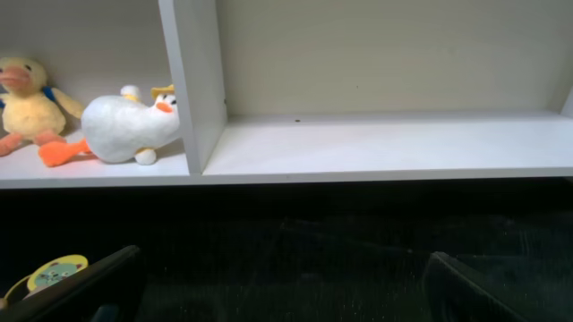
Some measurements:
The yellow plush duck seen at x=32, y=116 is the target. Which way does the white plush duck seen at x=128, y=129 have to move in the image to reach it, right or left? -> left
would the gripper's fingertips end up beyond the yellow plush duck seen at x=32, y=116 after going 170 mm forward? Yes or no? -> No
